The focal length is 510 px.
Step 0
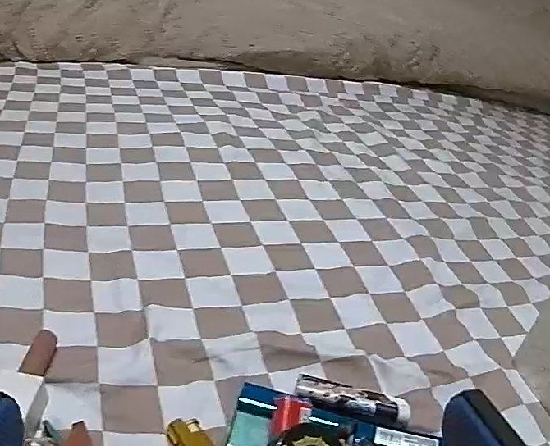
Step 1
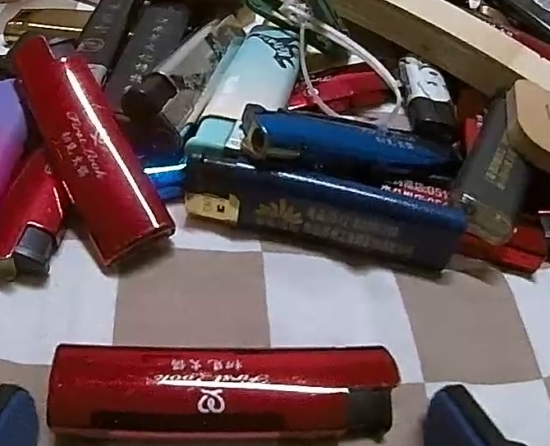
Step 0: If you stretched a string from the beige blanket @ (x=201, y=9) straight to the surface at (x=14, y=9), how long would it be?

Roughly 34 centimetres in a straight line.

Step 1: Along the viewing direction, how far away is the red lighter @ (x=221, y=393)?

Maybe 10 centimetres.

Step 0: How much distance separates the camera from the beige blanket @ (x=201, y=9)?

Roughly 86 centimetres.

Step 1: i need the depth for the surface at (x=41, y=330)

Its depth is about 12 centimetres.

